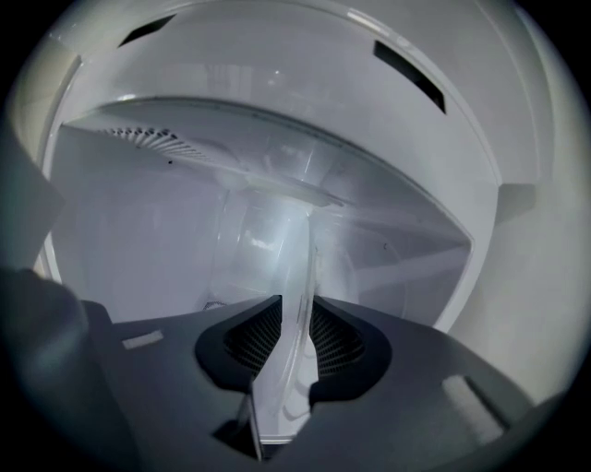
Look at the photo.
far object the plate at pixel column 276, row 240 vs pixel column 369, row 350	The plate at pixel column 276, row 240
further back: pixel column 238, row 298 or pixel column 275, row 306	Pixel column 238, row 298
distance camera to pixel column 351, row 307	7.8 cm
